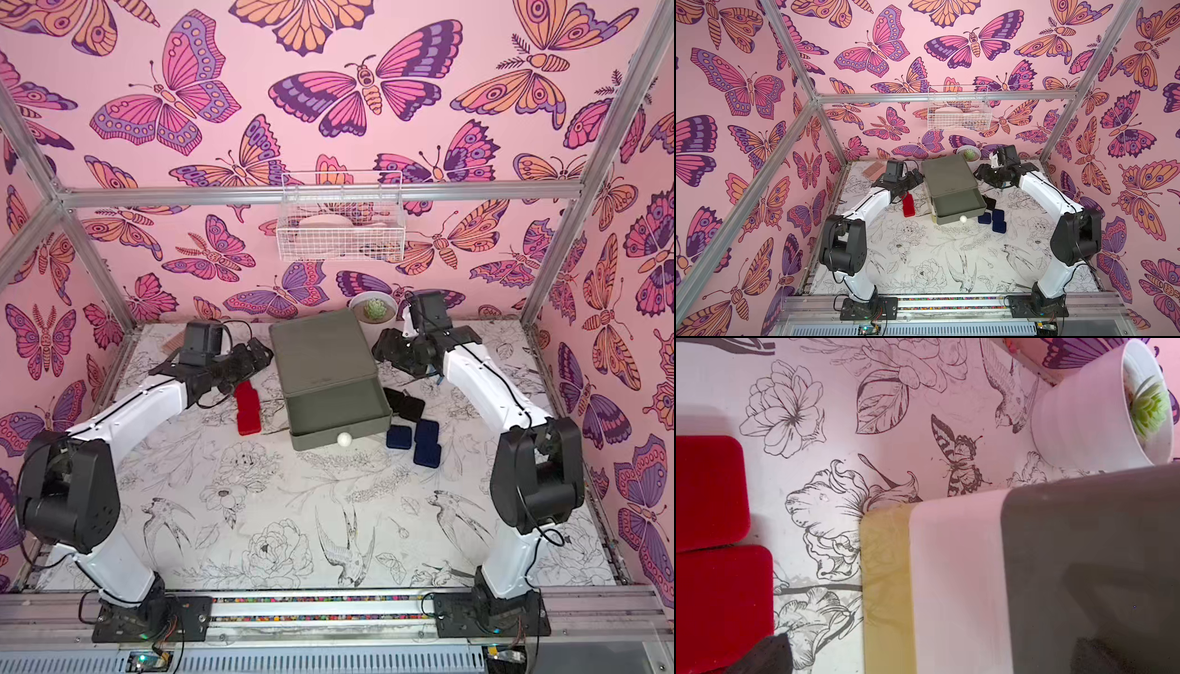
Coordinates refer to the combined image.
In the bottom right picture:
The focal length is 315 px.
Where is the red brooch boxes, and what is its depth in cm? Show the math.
Position in the image: (684, 494)
Endpoints: (680, 436), (690, 550)
Size in the image = √((690 - 680)² + (550 - 436)²) = 114 px
Real size ≈ 5.8 cm
Distance = focal length · real size / size in the image = 315 · 5.8 / 114 = 16.0 cm
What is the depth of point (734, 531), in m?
0.179
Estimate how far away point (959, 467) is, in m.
0.309
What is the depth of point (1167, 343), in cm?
38.8
